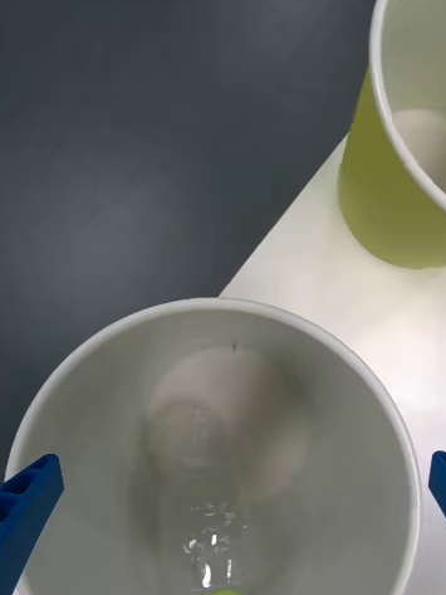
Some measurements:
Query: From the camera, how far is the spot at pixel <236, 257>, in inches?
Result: 19.0 in.
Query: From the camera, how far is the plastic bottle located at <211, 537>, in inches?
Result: 15.2 in.
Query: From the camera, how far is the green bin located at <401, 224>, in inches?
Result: 12.8 in.
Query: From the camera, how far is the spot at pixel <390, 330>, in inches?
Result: 18.4 in.
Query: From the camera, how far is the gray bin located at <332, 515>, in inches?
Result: 12.4 in.
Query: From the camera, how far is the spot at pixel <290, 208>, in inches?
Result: 18.8 in.
